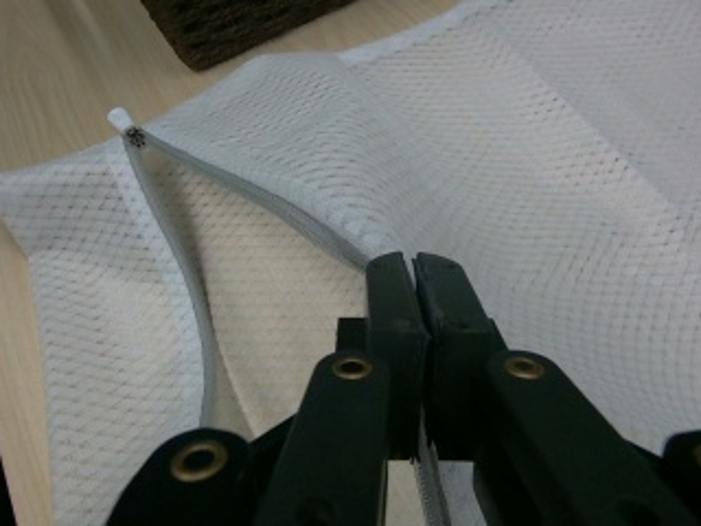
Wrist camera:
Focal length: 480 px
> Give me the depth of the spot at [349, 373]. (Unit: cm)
7.2 cm
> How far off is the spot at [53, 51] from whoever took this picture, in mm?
321 mm
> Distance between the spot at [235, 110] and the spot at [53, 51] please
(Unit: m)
0.168 m
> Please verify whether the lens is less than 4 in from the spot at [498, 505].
Yes
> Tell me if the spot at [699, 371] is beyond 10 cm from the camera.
Yes
